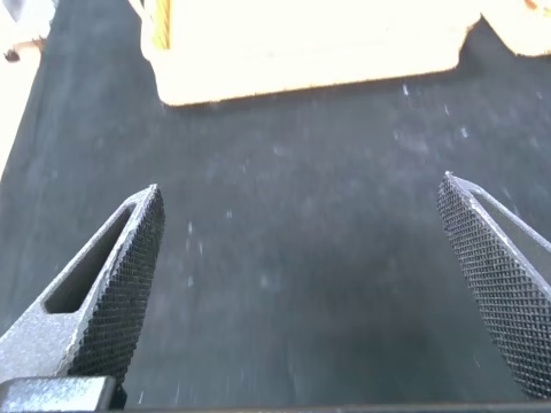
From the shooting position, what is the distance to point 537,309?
7.9 centimetres

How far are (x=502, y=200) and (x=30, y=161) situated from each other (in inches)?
20.48

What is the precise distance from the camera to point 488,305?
99 mm

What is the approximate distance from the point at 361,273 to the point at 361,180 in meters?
0.11

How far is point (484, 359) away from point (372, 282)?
0.338 ft

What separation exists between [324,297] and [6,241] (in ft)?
1.05

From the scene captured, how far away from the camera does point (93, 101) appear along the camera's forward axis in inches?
18.91

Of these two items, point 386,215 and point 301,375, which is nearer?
point 301,375

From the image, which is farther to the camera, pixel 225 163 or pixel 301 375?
pixel 225 163

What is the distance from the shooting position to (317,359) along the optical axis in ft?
0.97

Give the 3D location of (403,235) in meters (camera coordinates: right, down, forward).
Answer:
(0.123, 0.028, 0.358)

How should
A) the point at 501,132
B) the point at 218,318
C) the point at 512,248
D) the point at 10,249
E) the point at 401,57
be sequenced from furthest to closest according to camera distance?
the point at 401,57 → the point at 501,132 → the point at 10,249 → the point at 218,318 → the point at 512,248

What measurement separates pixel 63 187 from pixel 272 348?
0.29 metres

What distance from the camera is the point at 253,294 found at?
329mm

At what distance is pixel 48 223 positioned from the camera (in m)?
0.38

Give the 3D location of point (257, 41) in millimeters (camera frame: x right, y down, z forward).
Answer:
(-25, -233, 523)

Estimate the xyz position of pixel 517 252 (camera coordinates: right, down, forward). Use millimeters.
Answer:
(57, 11, 88)

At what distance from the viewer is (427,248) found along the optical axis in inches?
13.73

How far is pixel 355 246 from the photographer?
0.35 m

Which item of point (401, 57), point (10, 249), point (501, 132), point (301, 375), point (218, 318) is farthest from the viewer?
point (401, 57)

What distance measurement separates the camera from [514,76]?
0.47 m

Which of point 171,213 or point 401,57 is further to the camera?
point 401,57

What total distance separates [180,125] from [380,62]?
25.7cm
